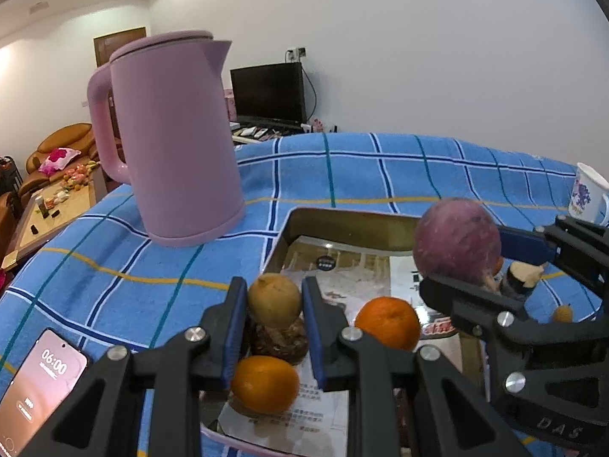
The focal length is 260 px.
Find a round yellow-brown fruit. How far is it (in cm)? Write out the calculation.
Pixel: (275, 301)
Opposite edges: (274, 273), (274, 328)
Size in pixels = 328 - 273 = 55 px
Real size ≈ 2.5 cm
Distance from the camera = focal length × real size / size in pixels = 260 × 2.5 / 55 = 11.8 cm
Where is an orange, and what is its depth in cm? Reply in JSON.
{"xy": [388, 319], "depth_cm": 14.0}
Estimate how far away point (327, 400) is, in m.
0.132
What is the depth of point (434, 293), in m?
0.098
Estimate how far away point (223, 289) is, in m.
0.221
